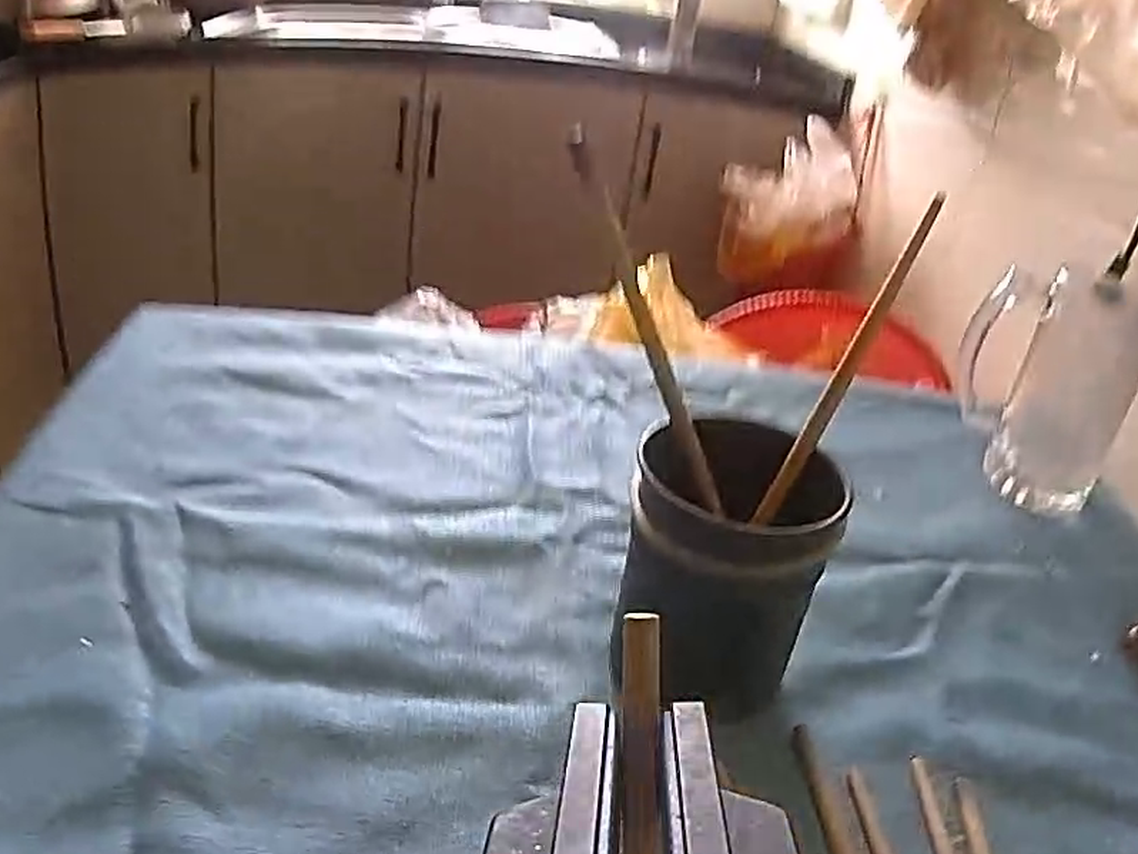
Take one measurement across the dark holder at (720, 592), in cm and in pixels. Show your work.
Physical size ≈ 7.2 cm
Edge pixels: (630, 526), (810, 597)
Size in the image = √((810 - 630)² + (597 - 526)²) = 193 px
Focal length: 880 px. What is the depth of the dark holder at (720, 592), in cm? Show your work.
Distance from the camera = focal length · physical size / size in the image = 880 · 7.2 / 193 = 32.8 cm
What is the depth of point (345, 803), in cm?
28.6
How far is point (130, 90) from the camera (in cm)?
119.1
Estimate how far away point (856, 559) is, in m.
0.461
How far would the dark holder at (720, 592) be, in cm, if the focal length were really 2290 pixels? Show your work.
Distance from the camera = focal length · physical size / size in the image = 2290 · 7.2 / 193 = 85.4 cm
